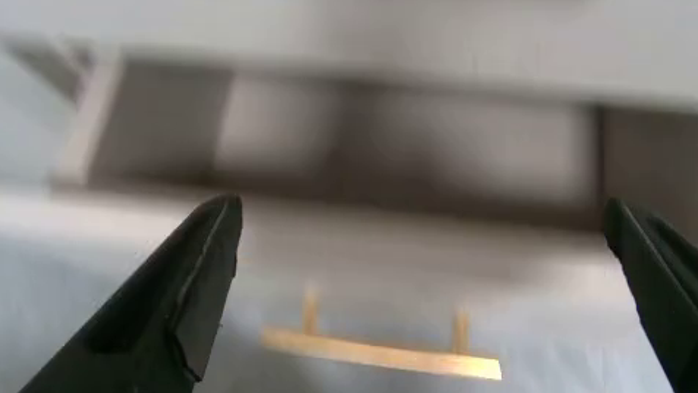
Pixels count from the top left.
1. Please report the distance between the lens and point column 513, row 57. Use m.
0.189 m.
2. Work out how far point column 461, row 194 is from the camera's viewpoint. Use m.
0.394 m.
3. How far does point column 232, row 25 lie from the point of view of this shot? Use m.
0.198 m.
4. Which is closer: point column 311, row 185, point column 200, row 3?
Point column 200, row 3.
